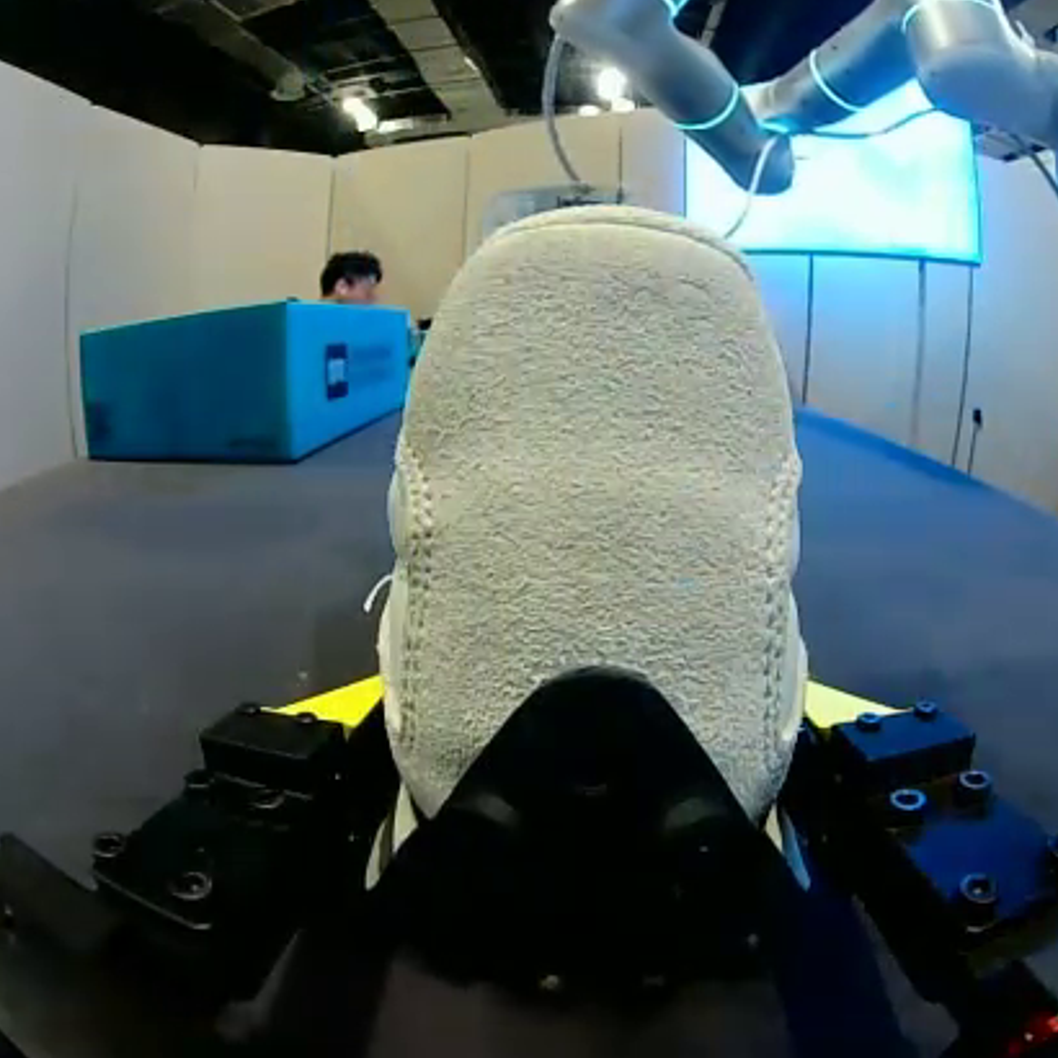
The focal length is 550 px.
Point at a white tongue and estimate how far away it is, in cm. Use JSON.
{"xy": [592, 496], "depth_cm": 8.4}
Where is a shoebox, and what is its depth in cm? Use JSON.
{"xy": [254, 383], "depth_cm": 40.6}
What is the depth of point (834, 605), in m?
0.221
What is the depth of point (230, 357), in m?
0.397
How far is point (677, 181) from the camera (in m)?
2.009
